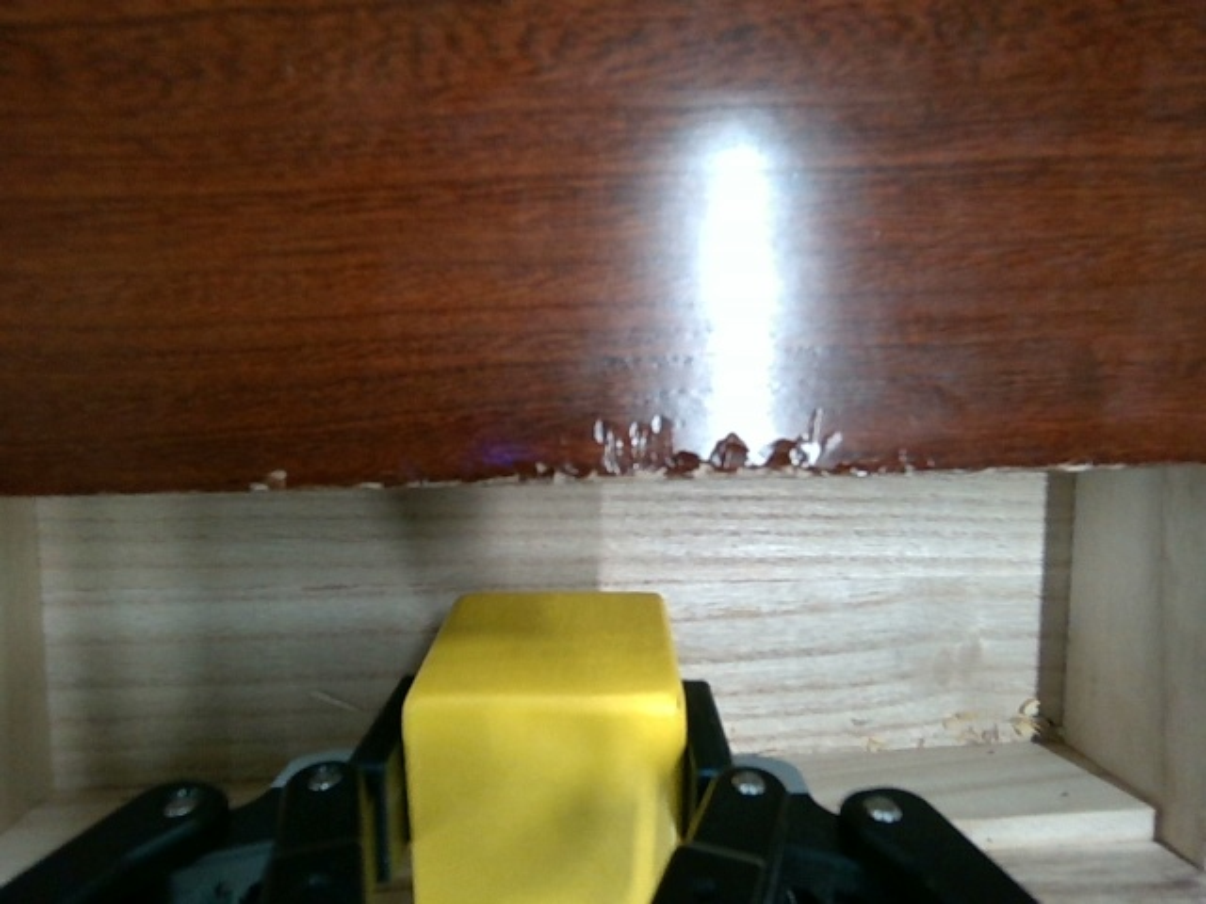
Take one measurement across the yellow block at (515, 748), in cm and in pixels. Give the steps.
Physical span ≈ 4.9 cm
Endpoints: (406, 748), (683, 748)
Span in the image = 683 - 406 = 277 px
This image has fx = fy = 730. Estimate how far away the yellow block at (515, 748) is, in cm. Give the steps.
Depth = focal length · physical span / span in the image = 730 · 4.9 / 277 = 12.9 cm
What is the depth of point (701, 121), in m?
0.124
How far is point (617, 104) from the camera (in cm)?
12.3
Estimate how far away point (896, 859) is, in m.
0.096
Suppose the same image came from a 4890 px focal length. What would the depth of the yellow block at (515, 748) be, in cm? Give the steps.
Depth = focal length · physical span / span in the image = 4890 · 4.9 / 277 = 86.5 cm
